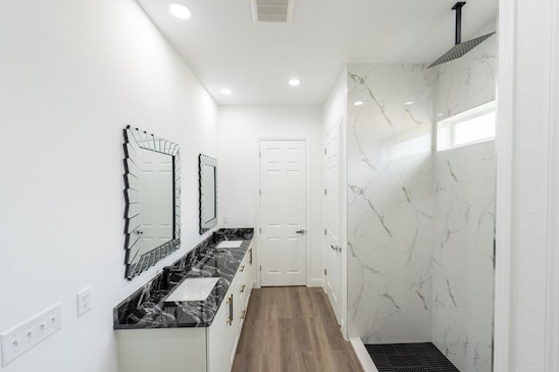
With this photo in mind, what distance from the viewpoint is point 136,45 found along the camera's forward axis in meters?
1.69

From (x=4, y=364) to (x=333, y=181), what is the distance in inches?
113

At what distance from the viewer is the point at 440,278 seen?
2.46 metres

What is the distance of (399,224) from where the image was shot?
8.47 feet

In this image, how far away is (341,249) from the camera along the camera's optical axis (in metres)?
2.80

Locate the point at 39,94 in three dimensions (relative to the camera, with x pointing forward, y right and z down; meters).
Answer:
(1.03, -0.92, -0.35)

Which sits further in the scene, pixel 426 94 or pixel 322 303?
pixel 322 303

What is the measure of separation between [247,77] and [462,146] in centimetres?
223

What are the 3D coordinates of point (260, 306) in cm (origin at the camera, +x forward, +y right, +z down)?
(334, -24, 156)

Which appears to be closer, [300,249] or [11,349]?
[11,349]

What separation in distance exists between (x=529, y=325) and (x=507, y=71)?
64cm

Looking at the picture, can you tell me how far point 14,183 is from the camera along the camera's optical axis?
93 cm

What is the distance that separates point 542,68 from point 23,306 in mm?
1707

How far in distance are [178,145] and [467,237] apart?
2.61 meters

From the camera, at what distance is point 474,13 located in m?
1.82

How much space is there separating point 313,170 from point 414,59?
1.90 metres

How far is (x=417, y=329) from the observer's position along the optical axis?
2592 mm

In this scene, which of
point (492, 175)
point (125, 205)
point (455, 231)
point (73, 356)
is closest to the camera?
point (73, 356)

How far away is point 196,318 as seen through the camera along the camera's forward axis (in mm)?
1523

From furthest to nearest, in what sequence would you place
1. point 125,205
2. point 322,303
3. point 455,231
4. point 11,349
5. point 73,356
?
point 322,303, point 455,231, point 125,205, point 73,356, point 11,349

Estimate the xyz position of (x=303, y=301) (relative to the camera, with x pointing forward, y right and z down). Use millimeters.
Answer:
(3468, 329, 1552)

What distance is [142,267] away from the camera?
1.73 metres

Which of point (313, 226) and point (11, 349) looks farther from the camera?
point (313, 226)
